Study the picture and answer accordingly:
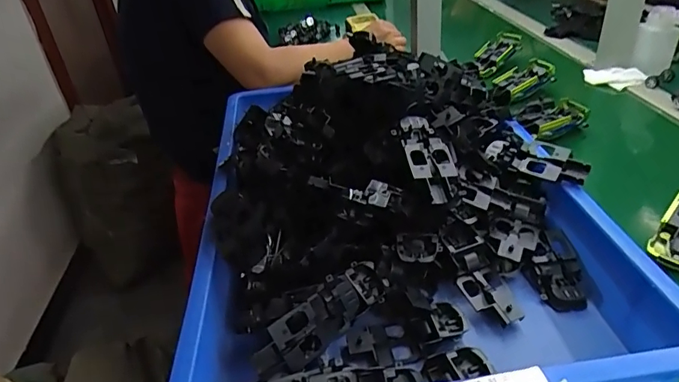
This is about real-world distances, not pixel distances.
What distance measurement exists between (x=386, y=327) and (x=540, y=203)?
0.658 ft

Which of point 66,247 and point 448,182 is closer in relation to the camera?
point 448,182

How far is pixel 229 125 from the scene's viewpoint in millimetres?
705

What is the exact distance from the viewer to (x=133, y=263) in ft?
5.06

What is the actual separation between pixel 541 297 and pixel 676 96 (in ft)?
1.70

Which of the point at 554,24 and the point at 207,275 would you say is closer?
the point at 207,275

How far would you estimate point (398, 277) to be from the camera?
451 millimetres

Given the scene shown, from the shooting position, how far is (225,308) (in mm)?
429

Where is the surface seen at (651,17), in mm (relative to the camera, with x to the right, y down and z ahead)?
(537, -299, 827)

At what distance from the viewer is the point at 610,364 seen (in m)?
0.30

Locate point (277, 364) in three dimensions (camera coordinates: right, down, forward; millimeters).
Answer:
(-48, 134, 371)

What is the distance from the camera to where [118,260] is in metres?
1.54

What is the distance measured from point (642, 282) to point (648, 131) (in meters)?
0.65

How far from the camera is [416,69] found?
1.685 ft

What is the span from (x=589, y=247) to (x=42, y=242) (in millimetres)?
1505

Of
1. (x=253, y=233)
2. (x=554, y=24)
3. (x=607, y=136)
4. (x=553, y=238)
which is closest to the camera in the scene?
(x=253, y=233)

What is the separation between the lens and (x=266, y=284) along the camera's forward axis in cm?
43.5

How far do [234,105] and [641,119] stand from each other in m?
0.74

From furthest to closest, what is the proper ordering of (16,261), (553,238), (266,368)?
1. (16,261)
2. (553,238)
3. (266,368)

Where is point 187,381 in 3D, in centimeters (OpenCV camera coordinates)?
(-10.1, 12.7, 31.8)

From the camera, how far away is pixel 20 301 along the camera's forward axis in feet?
4.77

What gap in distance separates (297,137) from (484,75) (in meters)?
0.57
